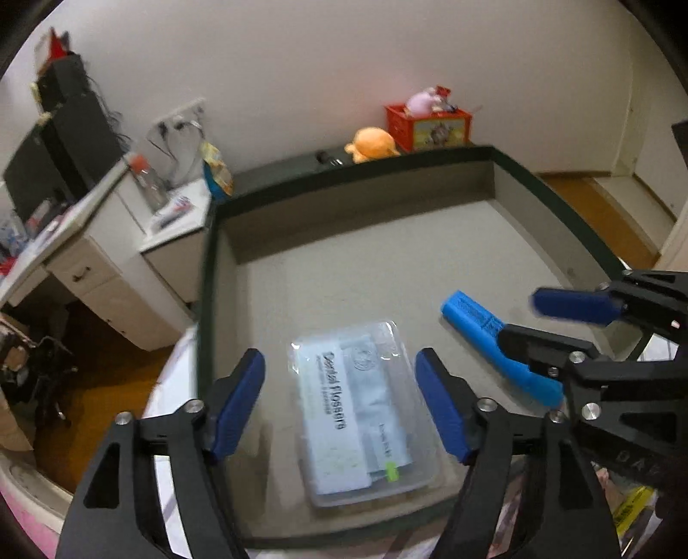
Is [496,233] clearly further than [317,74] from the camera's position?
No

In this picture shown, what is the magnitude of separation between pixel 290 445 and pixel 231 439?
77 mm

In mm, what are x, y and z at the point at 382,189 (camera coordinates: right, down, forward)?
(39, -82, 222)

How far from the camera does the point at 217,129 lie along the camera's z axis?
34.64 inches

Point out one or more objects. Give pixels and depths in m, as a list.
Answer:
- flosser box (366, 413): 0.113 m

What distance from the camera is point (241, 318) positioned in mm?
183

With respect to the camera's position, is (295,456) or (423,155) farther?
(423,155)

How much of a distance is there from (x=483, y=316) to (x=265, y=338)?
0.15 m

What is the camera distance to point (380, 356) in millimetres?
132

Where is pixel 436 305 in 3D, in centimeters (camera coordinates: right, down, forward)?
(7.0, 1.6, 17.7)

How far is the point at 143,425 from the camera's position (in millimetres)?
61

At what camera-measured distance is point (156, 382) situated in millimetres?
917

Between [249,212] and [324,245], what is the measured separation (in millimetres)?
70

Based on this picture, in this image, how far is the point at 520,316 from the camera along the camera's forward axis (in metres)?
0.16

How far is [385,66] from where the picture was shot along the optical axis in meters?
0.82

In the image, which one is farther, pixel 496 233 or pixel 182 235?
pixel 182 235

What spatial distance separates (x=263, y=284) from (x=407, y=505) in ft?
0.62

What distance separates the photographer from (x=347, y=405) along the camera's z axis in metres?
0.12
